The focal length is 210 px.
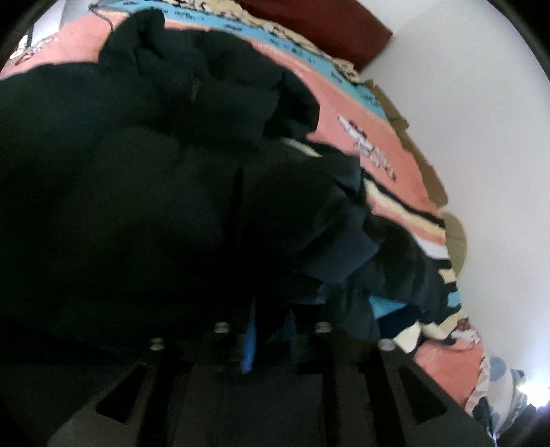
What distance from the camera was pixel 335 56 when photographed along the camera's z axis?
40.34 inches

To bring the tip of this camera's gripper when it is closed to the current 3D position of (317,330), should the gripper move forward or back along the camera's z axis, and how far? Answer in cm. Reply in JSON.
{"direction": "back", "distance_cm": 5.1}

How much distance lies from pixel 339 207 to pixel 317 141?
1.012ft

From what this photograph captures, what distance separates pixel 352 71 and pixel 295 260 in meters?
1.530

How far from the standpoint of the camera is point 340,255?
3.97 inches

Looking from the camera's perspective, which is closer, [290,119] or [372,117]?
[290,119]

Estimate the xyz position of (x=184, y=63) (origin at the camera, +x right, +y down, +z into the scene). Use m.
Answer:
(-0.097, -0.187, 0.164)

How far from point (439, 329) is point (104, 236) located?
0.464m

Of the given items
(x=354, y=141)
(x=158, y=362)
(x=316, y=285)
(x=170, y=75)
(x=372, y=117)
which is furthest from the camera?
(x=372, y=117)

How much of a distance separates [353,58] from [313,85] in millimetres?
989

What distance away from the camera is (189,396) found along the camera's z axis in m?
0.040

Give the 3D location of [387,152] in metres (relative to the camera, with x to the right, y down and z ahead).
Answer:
(0.427, -0.288, 0.654)

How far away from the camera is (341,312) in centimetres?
17.3

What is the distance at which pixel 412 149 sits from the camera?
0.796 metres

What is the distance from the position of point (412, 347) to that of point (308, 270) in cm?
26.9

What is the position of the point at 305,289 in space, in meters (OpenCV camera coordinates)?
(0.017, 0.030, 0.104)

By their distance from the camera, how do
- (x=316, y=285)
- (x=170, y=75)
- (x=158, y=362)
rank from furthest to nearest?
(x=170, y=75)
(x=316, y=285)
(x=158, y=362)

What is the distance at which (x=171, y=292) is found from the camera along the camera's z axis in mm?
106

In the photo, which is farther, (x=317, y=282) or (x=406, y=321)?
(x=406, y=321)

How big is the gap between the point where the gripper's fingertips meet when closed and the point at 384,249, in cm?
17.6

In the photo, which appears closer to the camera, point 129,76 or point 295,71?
point 129,76

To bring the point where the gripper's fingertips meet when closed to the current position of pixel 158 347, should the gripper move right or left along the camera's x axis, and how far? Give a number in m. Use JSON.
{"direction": "left", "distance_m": 0.043}

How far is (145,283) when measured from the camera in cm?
9.9

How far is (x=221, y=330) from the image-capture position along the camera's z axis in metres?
0.075

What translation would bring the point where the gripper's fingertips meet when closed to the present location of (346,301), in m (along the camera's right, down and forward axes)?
(0.072, 0.032, 0.055)

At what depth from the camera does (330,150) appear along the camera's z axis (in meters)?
0.371

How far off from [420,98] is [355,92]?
391mm
